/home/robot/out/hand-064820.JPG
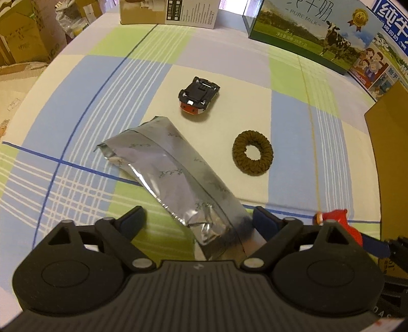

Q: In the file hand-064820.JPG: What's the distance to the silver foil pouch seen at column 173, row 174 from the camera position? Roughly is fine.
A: roughly 121 mm
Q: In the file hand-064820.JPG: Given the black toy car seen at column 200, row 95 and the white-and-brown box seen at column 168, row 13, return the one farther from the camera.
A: the white-and-brown box
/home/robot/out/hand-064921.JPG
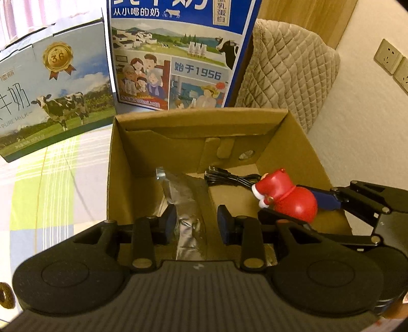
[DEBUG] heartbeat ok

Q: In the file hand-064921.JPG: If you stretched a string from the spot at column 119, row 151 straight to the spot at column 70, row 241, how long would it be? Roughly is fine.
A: roughly 132 mm
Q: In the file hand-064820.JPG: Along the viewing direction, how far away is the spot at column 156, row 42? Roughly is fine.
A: roughly 255 mm
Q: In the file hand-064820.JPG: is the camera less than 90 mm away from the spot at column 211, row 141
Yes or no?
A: no
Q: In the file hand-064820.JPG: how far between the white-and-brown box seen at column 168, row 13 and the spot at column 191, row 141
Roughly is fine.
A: roughly 259 mm
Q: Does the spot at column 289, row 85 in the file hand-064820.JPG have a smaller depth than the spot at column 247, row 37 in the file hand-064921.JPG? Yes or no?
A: no
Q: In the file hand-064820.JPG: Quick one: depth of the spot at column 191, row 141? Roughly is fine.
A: roughly 192 mm
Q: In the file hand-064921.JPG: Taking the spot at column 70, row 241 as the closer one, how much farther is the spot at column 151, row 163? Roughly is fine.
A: roughly 187 mm
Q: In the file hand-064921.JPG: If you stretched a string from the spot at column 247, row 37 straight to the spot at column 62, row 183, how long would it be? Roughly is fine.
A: roughly 355 mm
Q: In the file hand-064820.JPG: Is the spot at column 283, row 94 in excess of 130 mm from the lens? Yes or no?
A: yes
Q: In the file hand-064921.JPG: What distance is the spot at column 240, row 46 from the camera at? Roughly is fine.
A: roughly 224 mm
